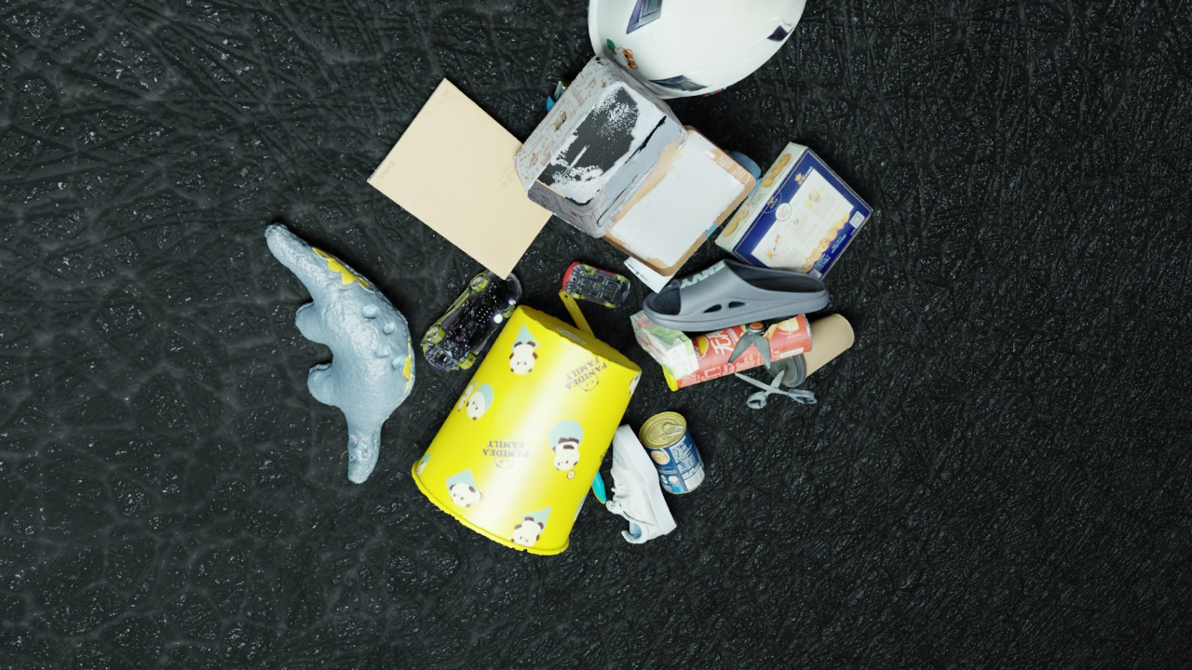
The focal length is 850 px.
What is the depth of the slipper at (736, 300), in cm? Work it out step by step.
Edge pixels: (643, 312), (823, 282)
Real size across the view ≈ 25.6 cm
Apparent size = √((823 − 643)² + (312 − 282)²) = 182 px
Distance from the camera = focal length × real size / apparent size = 850 × 25.6 / 182 = 119.6 cm
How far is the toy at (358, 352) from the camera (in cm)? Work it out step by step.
Edge pixels: (282, 224), (356, 484)
Real size across the view ≈ 32.9 cm
Apparent size = √((356 − 282)² + (484 − 224)²) = 270 px
Distance from the camera = focal length × real size / apparent size = 850 × 32.9 / 270 = 103.6 cm
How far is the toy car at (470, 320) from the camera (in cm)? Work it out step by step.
Edge pixels: (510, 273), (436, 369)
Real size across the view ≈ 15.7 cm
Apparent size = √((510 − 436)² + (369 − 273)²) = 121 px
Distance from the camera = focal length × real size / apparent size = 850 × 15.7 / 121 = 110.3 cm
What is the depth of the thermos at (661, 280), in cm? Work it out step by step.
Edge pixels: (752, 158), (639, 280)
Real size across the view ≈ 22.8 cm
Apparent size = √((752 − 639)² + (280 − 158)²) = 166 px
Distance from the camera = focal length × real size / apparent size = 850 × 22.8 / 166 = 116.7 cm
